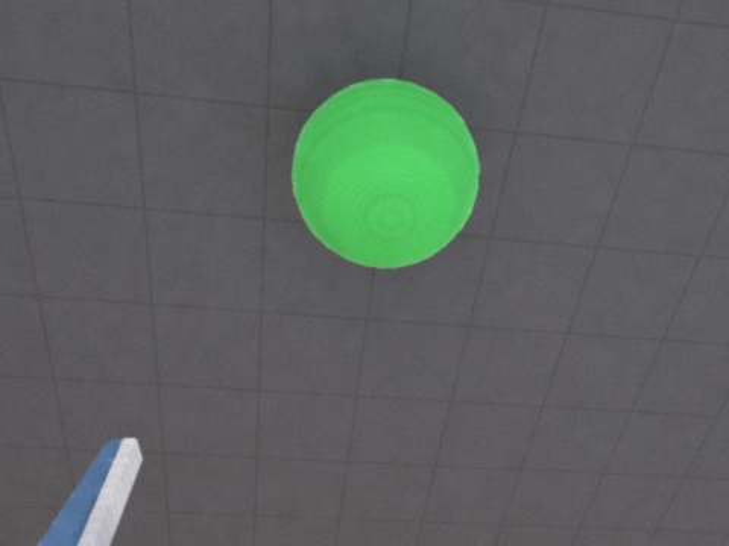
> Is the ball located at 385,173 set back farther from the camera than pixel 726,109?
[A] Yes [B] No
B
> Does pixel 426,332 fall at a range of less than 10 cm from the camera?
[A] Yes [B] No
B
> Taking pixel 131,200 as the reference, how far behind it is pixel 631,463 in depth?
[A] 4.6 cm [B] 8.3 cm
B
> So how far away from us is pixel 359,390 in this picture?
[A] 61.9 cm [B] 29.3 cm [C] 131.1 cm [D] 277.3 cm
B
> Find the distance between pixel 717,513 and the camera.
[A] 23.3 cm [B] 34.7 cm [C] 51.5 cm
B
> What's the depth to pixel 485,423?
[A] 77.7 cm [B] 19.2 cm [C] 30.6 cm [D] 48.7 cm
C
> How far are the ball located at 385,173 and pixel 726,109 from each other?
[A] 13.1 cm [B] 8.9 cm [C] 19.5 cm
A
